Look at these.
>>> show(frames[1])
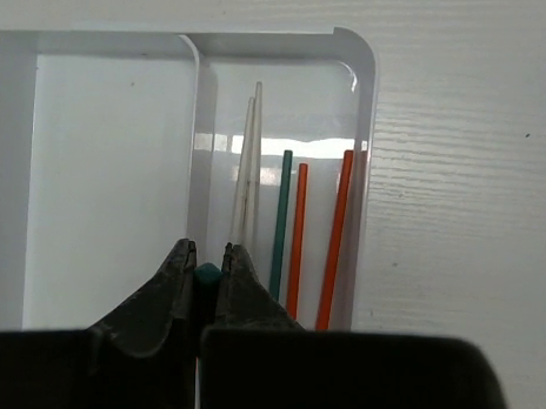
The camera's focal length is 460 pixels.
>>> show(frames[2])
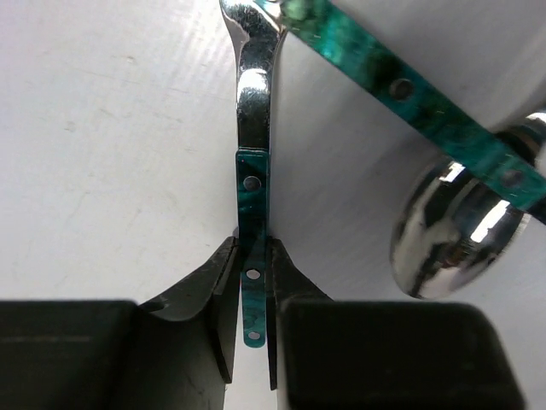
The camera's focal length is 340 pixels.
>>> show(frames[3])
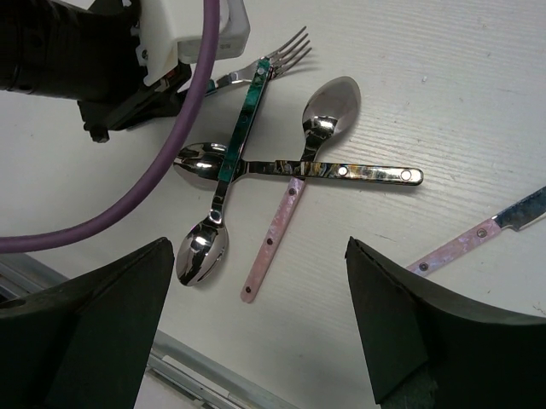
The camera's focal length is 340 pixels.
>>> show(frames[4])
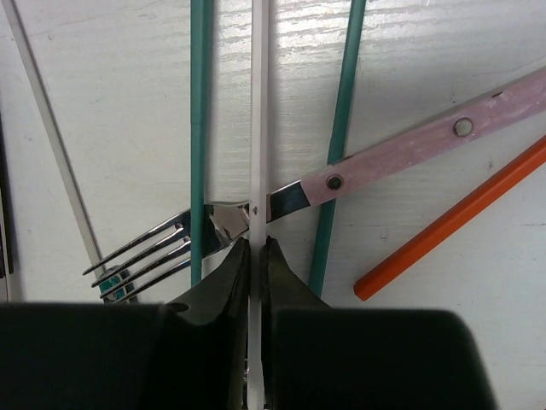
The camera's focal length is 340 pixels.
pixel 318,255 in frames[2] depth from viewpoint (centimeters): 15.0
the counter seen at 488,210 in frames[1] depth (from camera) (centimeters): 22.7
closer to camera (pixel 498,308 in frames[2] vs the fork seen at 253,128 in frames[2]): fork seen at 253,128 in frames[2]
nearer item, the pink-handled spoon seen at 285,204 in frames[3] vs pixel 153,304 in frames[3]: pixel 153,304 in frames[3]
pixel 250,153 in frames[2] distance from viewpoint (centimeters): 12.0
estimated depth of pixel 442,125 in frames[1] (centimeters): 22.7
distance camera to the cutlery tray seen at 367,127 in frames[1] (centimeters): 22.0
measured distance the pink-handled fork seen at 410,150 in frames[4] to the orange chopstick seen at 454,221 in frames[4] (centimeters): 3.6
